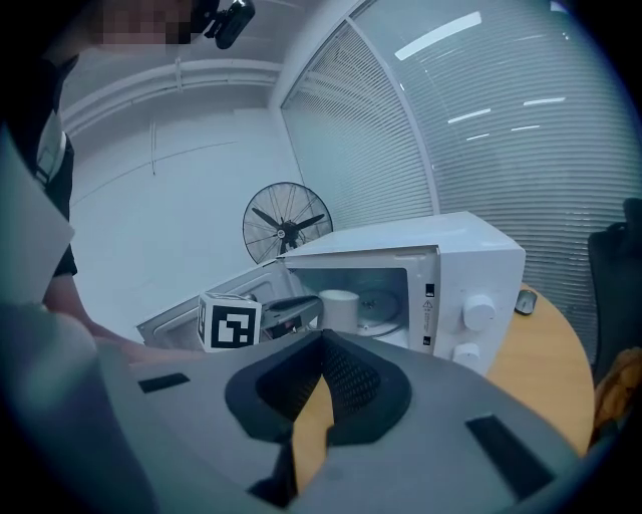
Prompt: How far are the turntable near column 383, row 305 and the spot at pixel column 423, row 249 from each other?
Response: approx 27.0 cm

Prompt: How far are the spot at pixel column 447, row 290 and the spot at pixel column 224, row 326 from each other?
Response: approx 26.0 cm

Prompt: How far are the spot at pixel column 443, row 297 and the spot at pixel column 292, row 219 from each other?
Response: approx 116.0 cm

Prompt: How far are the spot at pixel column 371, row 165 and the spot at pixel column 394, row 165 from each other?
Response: approx 15.1 cm

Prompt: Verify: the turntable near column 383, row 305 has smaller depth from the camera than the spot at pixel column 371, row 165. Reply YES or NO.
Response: YES

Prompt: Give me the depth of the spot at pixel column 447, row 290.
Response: It's roughly 14.3 cm from the lens.

